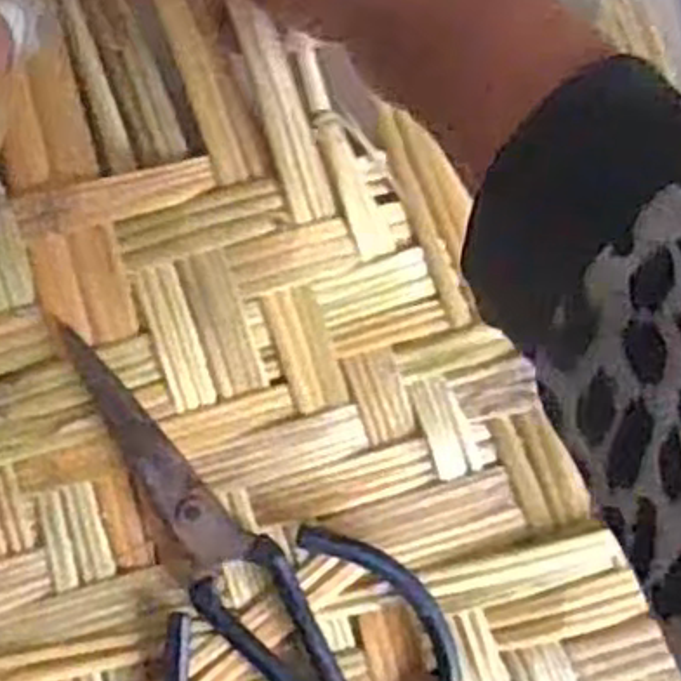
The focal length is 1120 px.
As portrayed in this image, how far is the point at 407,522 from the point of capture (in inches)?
16.31

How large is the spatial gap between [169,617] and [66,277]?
0.124m

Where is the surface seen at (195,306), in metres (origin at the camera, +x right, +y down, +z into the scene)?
(-0.052, -0.012, 0.396)

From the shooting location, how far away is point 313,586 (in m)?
0.403

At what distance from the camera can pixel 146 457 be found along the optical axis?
1.278 ft

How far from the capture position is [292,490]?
1.326 feet

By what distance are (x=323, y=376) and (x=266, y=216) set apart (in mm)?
62

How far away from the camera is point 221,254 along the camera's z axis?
39.9 centimetres

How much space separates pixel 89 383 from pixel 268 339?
0.065 metres

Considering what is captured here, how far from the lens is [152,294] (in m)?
0.392

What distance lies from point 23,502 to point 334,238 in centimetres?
14.5

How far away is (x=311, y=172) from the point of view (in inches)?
16.06

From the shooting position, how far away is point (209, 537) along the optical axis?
1.267ft

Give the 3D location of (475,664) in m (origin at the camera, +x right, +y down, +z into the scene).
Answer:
(0.047, 0.116, 0.413)

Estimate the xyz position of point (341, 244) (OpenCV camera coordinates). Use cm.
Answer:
(0.0, -3.6, 41.1)

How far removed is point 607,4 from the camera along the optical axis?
43.8 cm

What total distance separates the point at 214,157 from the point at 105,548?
0.144 meters

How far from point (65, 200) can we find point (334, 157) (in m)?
0.099
